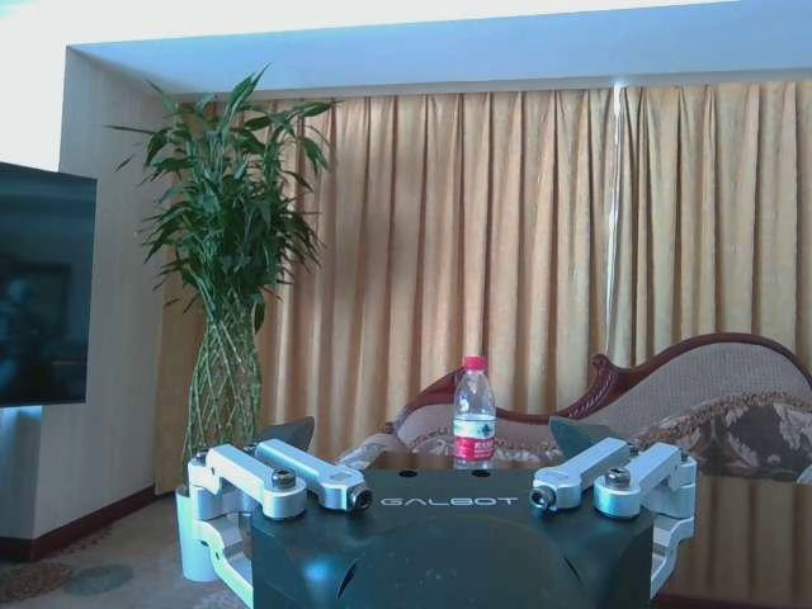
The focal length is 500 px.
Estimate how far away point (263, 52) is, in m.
2.234
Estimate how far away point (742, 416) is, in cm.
169.9
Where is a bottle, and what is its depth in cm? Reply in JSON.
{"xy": [475, 405], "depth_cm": 72.0}
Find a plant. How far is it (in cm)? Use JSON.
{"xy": [230, 222], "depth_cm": 204.8}
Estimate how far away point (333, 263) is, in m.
2.805
